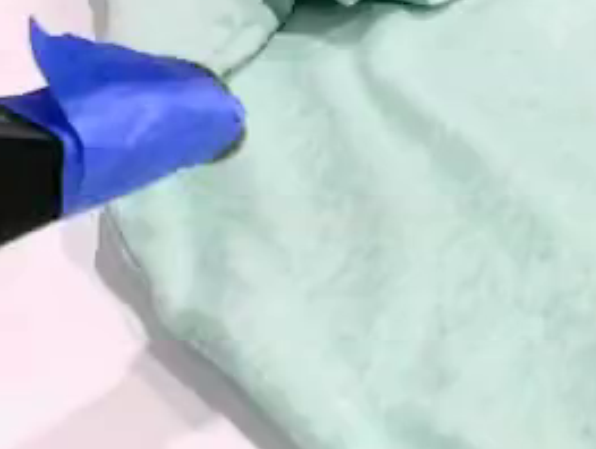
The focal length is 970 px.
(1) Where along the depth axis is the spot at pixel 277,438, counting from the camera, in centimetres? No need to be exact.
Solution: about 14 centimetres
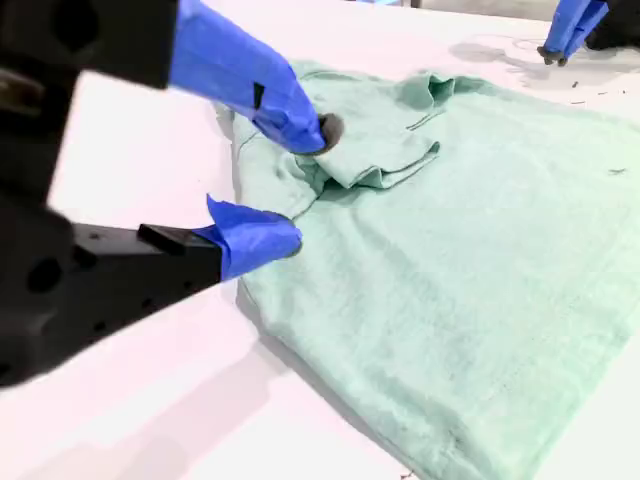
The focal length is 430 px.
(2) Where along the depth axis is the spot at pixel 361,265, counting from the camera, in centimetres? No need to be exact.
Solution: about 16 centimetres
